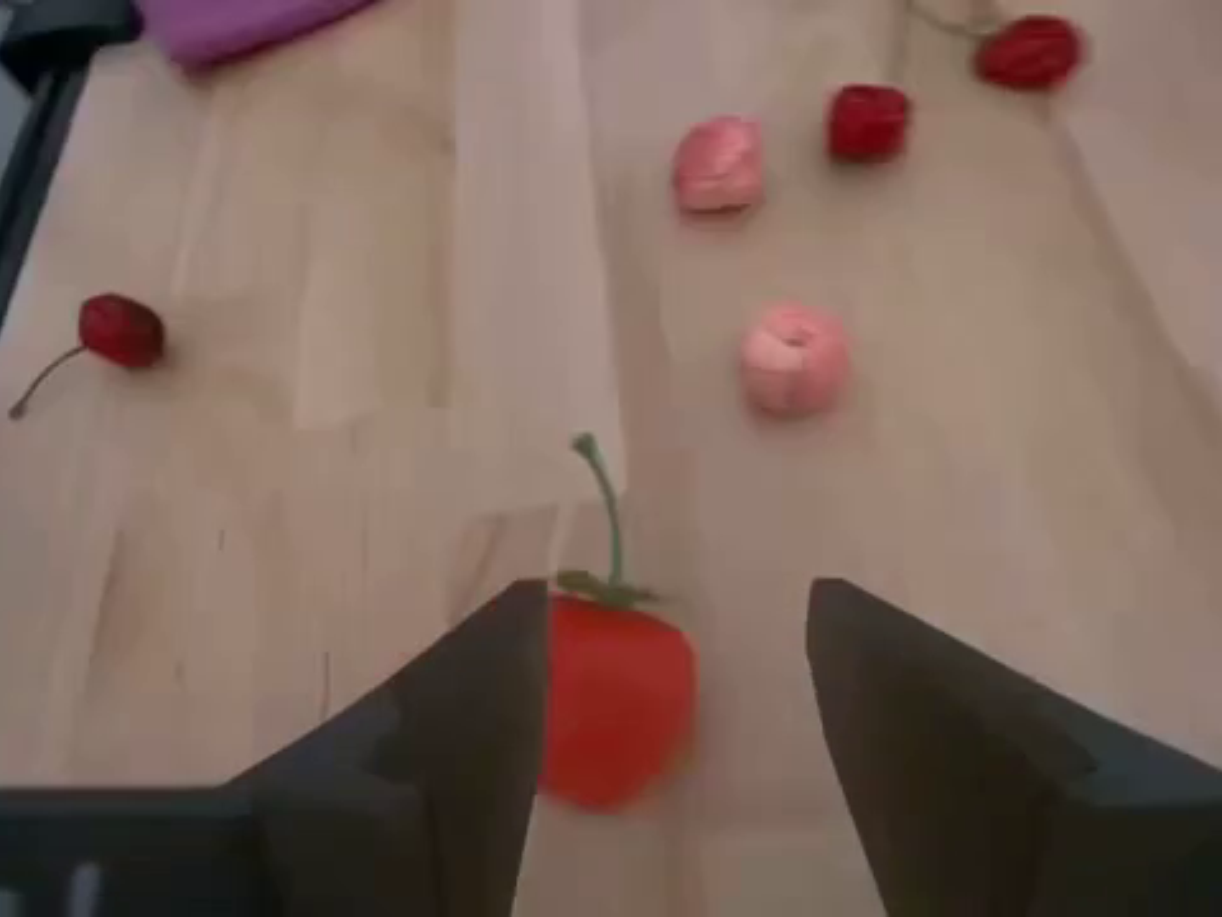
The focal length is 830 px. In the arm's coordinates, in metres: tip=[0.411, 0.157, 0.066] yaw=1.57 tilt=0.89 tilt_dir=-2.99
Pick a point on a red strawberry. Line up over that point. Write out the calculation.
Red strawberry: pixel (617, 701)
Where the gripper would land: (731, 730)
Offset right in the image ≈ -0.019 m
Offset up in the image ≈ 0.000 m
Image right, in the arm's axes = (cos(yaw), sin(yaw)) = (cos(1.57), sin(1.57)) = (0.001, 1.000)
Image up, in the arm's axes = (-sin(yaw), cos(yaw)) = (-1.000, 0.001)
Move = offset right × image right + offset up × image up = -0.019 × (0.001, 1.000) + 0.000 × (-1.000, 0.001) = (0.000, -0.019) m
Goal = tip + move = (0.411, 0.157) + (0.000, -0.019) = (0.411, 0.138) m
Length of the move = √(0.000² + (-0.019)²) = 0.019 m
Already lined up (within 0.02 m)? 0.019 < 0.02, so yes
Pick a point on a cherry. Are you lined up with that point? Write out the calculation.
Cherry: pixel (120, 324)
Where the gripper would land: (731, 730)
Offset right in the image ≈ -0.163 m
Offset up in the image ≈ 0.111 m
Image right, in the arm's axes = (cos(yaw), sin(yaw)) = (cos(1.57), sin(1.57)) = (0.001, 1.000)
Image up, in the arm's axes = (-sin(yaw), cos(yaw)) = (-1.000, 0.001)
Move = offset right × image right + offset up × image up = -0.163 × (0.001, 1.000) + 0.111 × (-1.000, 0.001) = (-0.111, -0.163) m
Goal = tip + move = (0.411, 0.157) + (-0.111, -0.163) = (0.300, -0.006) m
Length of the move = √((-0.111)² + (-0.163)²) = 0.197 m
Lined up (within 0.02 m)? 0.197 ≥ 0.02, so no
